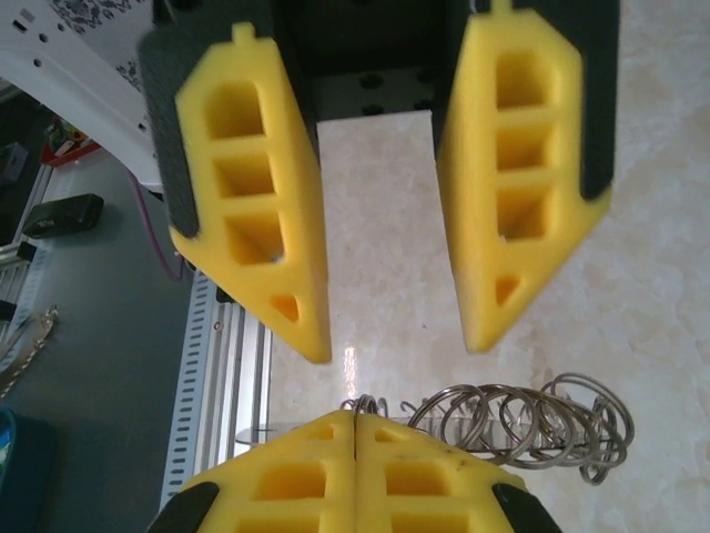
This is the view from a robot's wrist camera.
Point (114, 132) vs point (174, 173): is the first one nearer the camera? (yes/no)
Answer: No.
Point (68, 43) vs point (635, 130): is the first one nearer the camera? (yes/no)
Answer: Yes.
Point (331, 404) vs point (199, 282): is the first one nearer the camera? (yes/no)
Answer: Yes.
Depth reading at point (368, 212)? Give it in inches. A rough figure will do. Don't use digits.
Answer: Twenty inches.
